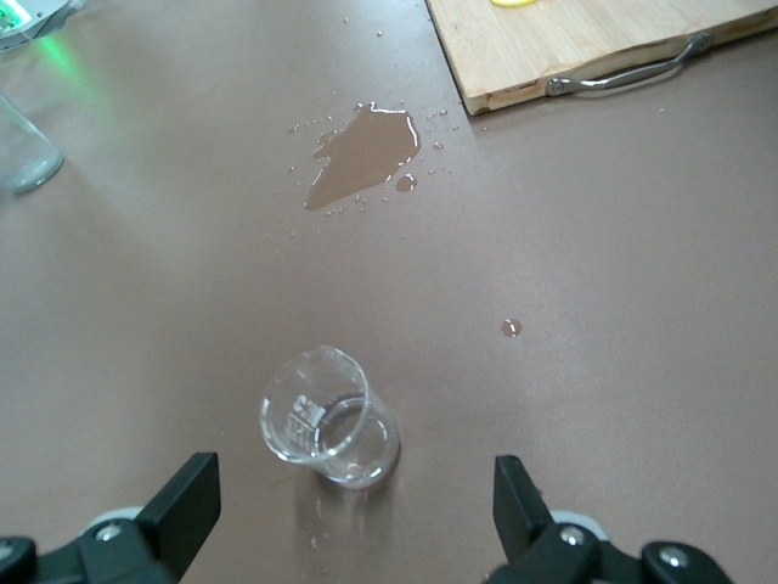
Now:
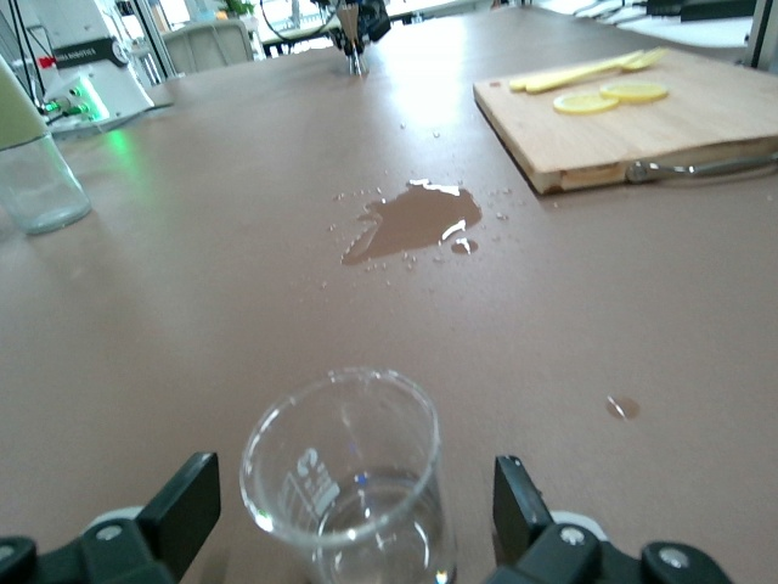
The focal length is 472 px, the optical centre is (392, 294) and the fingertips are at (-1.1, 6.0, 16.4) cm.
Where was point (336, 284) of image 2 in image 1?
[303, 232]
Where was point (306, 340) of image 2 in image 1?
[288, 290]
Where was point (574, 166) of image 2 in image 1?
[499, 87]
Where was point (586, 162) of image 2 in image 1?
[510, 82]
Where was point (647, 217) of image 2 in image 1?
[558, 138]
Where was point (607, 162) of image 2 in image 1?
[528, 80]
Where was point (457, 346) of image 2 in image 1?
[401, 286]
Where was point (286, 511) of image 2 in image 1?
[292, 435]
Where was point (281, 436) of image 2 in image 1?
[279, 395]
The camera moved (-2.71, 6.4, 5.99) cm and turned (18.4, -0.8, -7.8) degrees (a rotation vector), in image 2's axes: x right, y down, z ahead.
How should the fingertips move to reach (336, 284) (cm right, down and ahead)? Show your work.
Match in image 1: (303, 232)
Lens distortion: small
Without the rotation = (303, 232) rotated by (-18.4, 0.8, 7.8) degrees = (308, 373)
Parallax in y = 373 - 284 = 89 px
Pixels from centre = 373 - 294 = 79 px
Depth = (focal length × move down - pixels from centre × move ahead) / parallax = (472 × 6.4 - 79 × 5.99) / 89 = (3020.8 - 473.21) / 89 = 2547.59 / 89 = 28.6 cm
Right of the camera = (x - centre x) × depth / focal length = (336 - 392) × 28.6 / 472 = -3.4 cm
Down from the camera = (y - centre y) × depth / focal length = (284 - 294) × 28.6 / 472 = -0.6 cm
Offset = (right, down, depth) - fingertips = (-3.4, -0.6, 28.6) - (-1.1, 6.0, 16.4) = (-2.3, -6.6, 12.2) cm
Would the fingertips close on that exact spot? no
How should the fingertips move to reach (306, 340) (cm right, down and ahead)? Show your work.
Match in image 1: (288, 290)
Lens distortion: small
Without the rotation = (288, 290) rotated by (-18.4, 0.8, 7.8) degrees = (281, 431)
Parallax in y = 431 - 340 = 91 px
Pixels from centre = 431 - 294 = 137 px
Depth = (focal length × move down - pixels from centre × move ahead) / parallax = (472 × 6.4 - 137 × 5.99) / 91 = (3020.8 - 820.63) / 91 = 2200.17 / 91 = 24.2 cm
Right of the camera = (x - centre x) × depth / focal length = (306 - 392) × 24.2 / 472 = -4.4 cm
Down from the camera = (y - centre y) × depth / focal length = (340 - 294) × 24.2 / 472 = 2.4 cm
Offset = (right, down, depth) - fingertips = (-4.4, 2.4, 24.2) - (-1.1, 6.0, 16.4) = (-3.3, -3.6, 7.8) cm
Would the fingertips close on that exact spot? no
